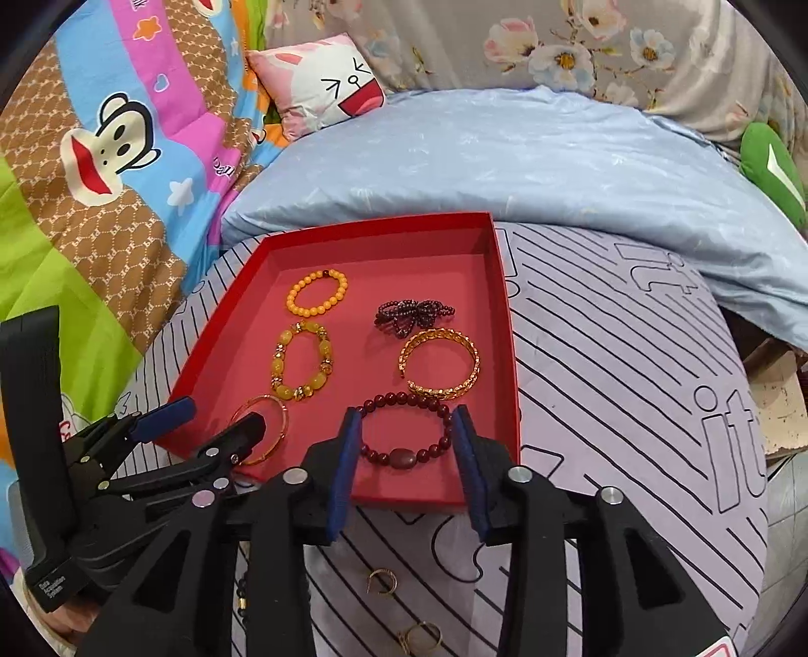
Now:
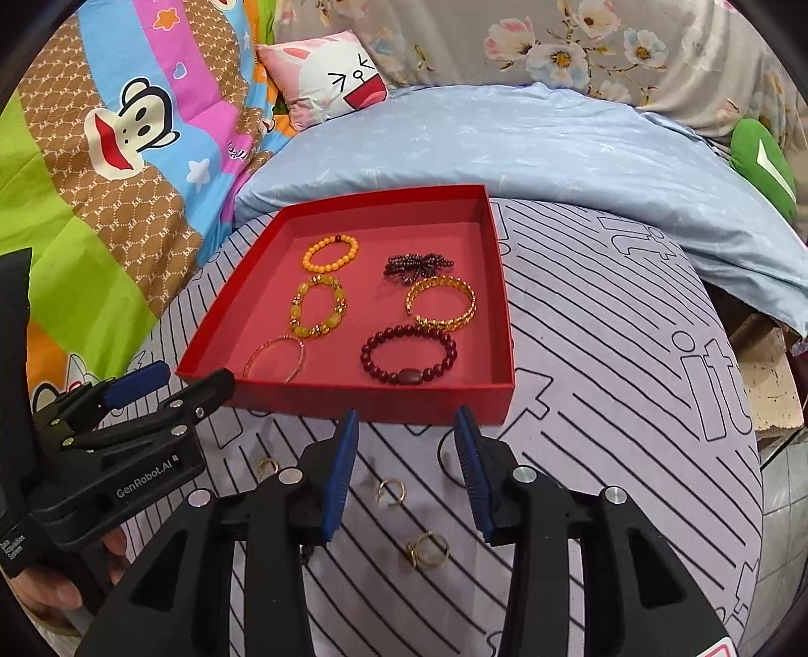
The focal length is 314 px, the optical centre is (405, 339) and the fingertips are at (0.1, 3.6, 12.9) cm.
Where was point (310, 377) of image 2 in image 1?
[293, 449]
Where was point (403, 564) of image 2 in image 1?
[395, 648]
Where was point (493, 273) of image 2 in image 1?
[499, 320]
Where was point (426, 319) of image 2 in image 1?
[421, 387]
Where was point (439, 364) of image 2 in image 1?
[435, 444]
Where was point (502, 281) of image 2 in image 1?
[509, 331]
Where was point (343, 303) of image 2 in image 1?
[328, 360]
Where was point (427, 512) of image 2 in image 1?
[420, 603]
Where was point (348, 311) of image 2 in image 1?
[335, 368]
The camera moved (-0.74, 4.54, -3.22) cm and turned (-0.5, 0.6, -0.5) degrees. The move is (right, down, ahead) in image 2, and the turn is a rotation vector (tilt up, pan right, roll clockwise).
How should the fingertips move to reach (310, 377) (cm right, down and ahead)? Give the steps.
Same point in image 1: (293, 449)
Lens distortion: too large to triangulate
Depth ≈ 23.6 cm
Right of the camera ≈ -7.4 cm
Down from the camera ≈ 3.0 cm
From the fingertips = (right, down, depth) − fingertips = (-7.4, 3.0, 23.6) − (0.1, 3.6, 12.9) = (-7.5, -0.6, 10.7) cm
If I closed now, would that point be between the fingertips? no
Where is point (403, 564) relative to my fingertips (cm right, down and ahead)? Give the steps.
Same point in image 1: (395, 648)
Lens distortion: too large to triangulate
Depth ≈ 14.6 cm
Right of the camera ≈ -0.1 cm
Down from the camera ≈ 12.8 cm
From the fingertips = (right, down, depth) − fingertips = (-0.1, 12.8, 14.6) − (0.1, 3.6, 12.9) = (-0.2, 9.2, 1.7) cm
If I closed now, would that point be between the fingertips? no
